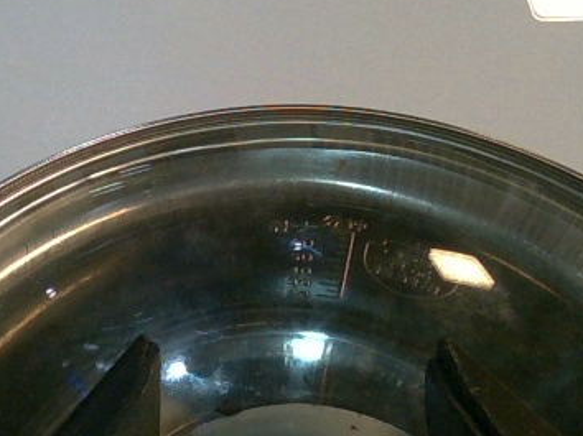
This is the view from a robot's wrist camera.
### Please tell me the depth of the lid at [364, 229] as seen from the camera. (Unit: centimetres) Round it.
Around 19 cm.

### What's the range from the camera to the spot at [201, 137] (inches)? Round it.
7 in or so.

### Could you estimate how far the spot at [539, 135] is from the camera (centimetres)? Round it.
37 cm, roughly.

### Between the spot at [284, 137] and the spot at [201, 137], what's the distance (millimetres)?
My estimate is 23 mm.

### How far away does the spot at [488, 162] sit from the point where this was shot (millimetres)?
About 183 mm.

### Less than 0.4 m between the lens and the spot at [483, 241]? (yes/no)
yes

